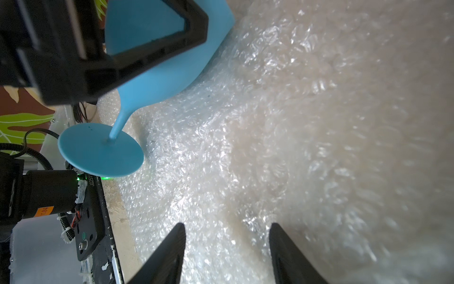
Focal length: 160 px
To touch the bubble wrap sheet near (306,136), the robot must shift its gripper 2 in right, 2 in up and 1 in forward.
